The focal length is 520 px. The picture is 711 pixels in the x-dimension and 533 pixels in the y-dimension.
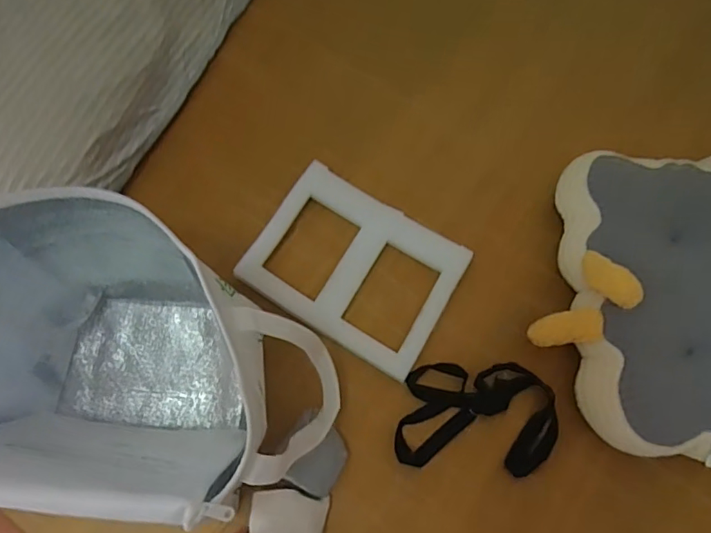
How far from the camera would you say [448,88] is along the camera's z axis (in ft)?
2.851

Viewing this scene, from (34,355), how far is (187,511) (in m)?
0.362

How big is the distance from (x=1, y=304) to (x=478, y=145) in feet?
2.235

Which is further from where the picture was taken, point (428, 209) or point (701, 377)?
point (428, 209)

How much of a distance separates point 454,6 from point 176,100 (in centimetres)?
49.1

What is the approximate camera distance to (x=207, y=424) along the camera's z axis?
671 mm

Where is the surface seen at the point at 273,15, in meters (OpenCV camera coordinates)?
(-0.140, -0.431, 0.896)

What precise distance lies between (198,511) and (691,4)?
3.399ft

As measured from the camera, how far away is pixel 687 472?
0.640 metres

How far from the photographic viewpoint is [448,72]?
34.48 inches

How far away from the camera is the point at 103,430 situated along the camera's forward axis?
1.816 ft

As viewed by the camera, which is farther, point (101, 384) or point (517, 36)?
point (517, 36)

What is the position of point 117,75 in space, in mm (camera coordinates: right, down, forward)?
(-336, -270, 738)

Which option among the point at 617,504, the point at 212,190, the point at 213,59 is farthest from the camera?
the point at 213,59

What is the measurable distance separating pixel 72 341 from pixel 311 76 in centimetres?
55.0

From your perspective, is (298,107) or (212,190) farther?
(298,107)

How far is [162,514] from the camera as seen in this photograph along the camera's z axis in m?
0.384

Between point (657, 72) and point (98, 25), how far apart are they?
2.872 ft

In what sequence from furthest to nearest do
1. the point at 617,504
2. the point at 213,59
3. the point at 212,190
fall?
the point at 213,59
the point at 212,190
the point at 617,504

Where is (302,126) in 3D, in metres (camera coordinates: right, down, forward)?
(-0.086, -0.231, 0.859)

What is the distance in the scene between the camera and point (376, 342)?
688mm

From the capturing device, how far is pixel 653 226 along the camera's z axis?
71.6 centimetres

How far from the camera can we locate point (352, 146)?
851 mm
